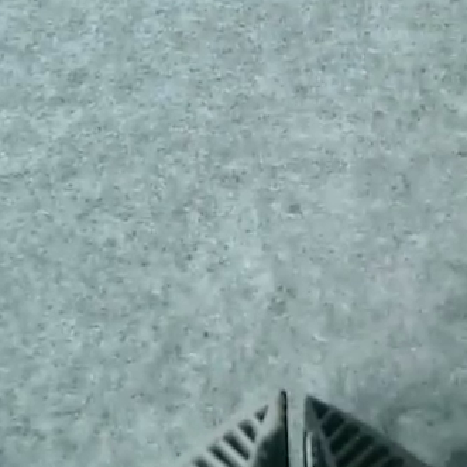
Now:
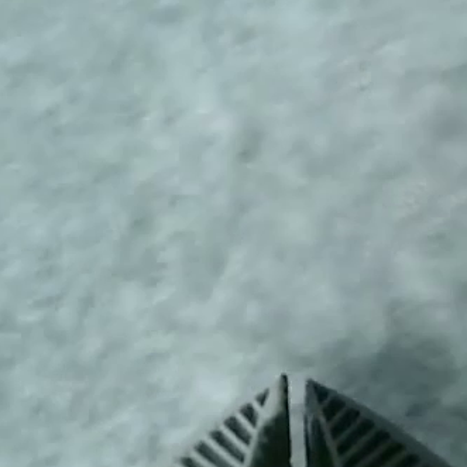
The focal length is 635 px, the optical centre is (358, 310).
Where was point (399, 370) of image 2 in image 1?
out of view
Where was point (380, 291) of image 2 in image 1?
hidden
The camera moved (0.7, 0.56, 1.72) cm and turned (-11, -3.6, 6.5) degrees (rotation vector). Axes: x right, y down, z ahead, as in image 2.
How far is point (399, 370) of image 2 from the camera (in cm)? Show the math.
In image 1: out of view, so can't triangulate
Depth by eye ≈ 15.2 cm
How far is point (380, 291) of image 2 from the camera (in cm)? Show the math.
In image 1: hidden, so can't triangulate
Depth by eye ≈ 15.8 cm
